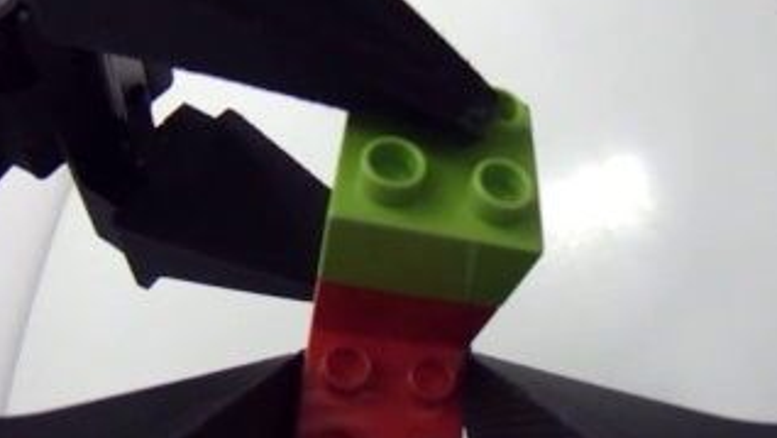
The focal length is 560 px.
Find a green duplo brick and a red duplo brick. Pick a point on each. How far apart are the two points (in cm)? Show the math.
Green duplo brick: pixel (436, 209), depth ~ 7.5 cm
Red duplo brick: pixel (382, 414), depth ~ 9.3 cm
Offset in the image plane ~ 3.6 cm
Depth offset = 9.3 - 7.5 = 1.8 cm
Straight-line distance = sqrt(offset in the image plane**2 + depth offset**2) = sqrt(3.6**2 + 1.8**2) = 4.0 cm
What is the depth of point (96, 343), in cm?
47.2
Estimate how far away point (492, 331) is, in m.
0.240
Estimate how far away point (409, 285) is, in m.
0.084
